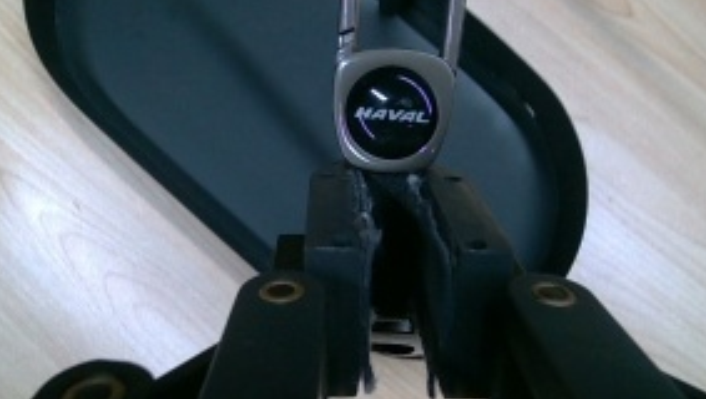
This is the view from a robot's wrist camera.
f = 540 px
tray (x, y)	(190,41)
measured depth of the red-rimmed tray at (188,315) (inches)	red-rimmed tray not found
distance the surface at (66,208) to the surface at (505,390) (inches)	10
